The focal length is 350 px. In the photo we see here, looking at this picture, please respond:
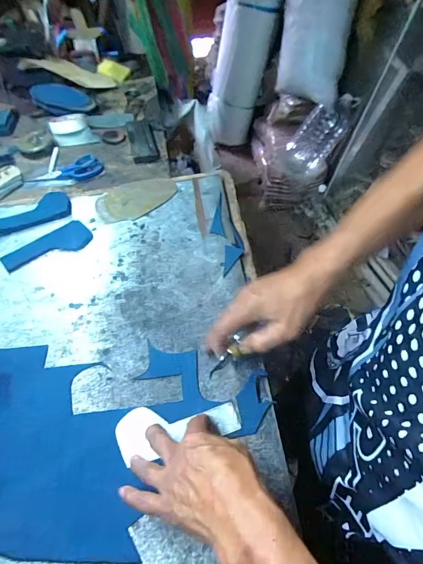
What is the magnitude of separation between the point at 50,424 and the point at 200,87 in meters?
2.465

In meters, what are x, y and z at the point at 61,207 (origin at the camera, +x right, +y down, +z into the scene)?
(-0.265, -0.132, 0.620)

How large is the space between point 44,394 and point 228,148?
6.733 feet

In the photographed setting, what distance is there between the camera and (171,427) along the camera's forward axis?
398 mm

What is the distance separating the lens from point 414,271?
0.287 m

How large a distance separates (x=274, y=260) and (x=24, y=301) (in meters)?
1.494

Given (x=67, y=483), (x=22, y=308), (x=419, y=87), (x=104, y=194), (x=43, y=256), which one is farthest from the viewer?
(x=419, y=87)

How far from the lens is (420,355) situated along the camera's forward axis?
0.250 metres

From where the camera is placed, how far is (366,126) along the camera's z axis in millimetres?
1635

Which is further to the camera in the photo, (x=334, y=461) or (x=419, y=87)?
(x=419, y=87)

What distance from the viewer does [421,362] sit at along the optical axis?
0.249 m

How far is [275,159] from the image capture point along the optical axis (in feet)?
5.918

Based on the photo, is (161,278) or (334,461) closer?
(334,461)

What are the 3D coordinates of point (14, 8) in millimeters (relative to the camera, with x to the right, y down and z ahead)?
(-617, -854, 1098)

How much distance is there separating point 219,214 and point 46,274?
0.290m

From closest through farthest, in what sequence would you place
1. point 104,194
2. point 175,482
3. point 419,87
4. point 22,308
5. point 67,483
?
point 175,482 → point 67,483 → point 22,308 → point 104,194 → point 419,87

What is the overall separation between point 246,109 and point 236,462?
222.3 centimetres

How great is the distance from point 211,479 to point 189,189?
47.6 cm

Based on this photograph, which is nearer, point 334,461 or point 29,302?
point 334,461

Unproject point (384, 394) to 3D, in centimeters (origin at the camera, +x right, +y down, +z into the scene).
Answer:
(14.5, 9.4, 29.4)

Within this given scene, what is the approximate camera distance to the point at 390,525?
279 millimetres

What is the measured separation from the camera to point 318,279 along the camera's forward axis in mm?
362

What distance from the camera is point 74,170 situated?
72.4 centimetres
